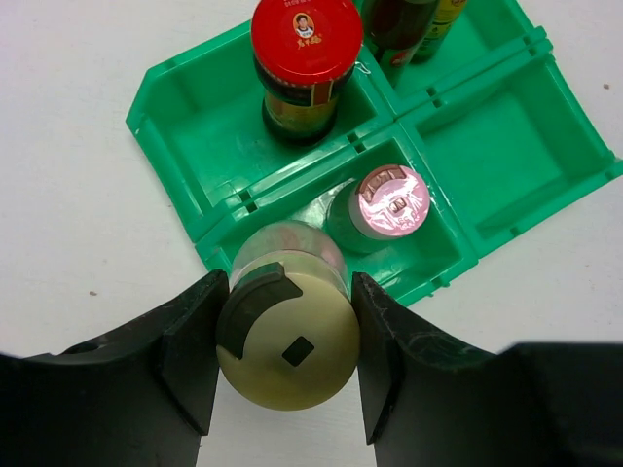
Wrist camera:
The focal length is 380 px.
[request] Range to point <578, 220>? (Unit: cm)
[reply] 36.5
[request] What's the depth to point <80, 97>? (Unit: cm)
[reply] 34.8
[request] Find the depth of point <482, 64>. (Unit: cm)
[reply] 28.8
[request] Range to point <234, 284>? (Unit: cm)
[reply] 13.5
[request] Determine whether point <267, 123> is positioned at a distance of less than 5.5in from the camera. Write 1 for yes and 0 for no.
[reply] 0
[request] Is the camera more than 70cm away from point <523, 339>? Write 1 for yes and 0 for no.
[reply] 0
